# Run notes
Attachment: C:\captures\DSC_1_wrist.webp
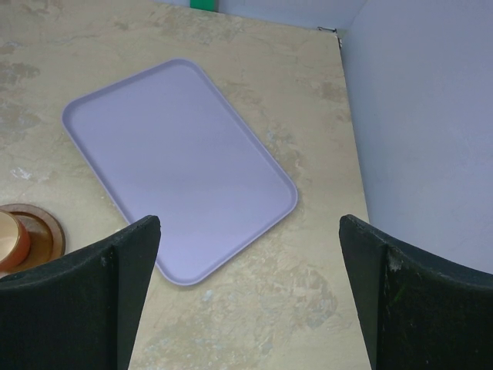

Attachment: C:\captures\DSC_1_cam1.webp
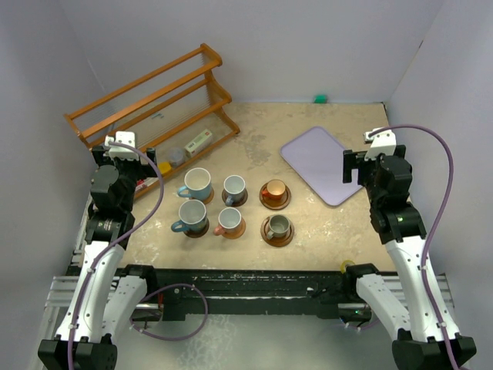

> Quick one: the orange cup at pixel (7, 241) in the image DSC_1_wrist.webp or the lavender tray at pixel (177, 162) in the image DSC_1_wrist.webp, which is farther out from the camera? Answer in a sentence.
The lavender tray is the farther one.
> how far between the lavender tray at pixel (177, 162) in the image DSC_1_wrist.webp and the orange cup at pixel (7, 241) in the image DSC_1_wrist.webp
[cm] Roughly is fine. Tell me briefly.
Roughly 21cm in a straight line.
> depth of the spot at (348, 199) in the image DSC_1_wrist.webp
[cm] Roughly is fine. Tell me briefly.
Around 48cm.
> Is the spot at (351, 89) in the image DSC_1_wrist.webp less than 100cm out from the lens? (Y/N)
Y
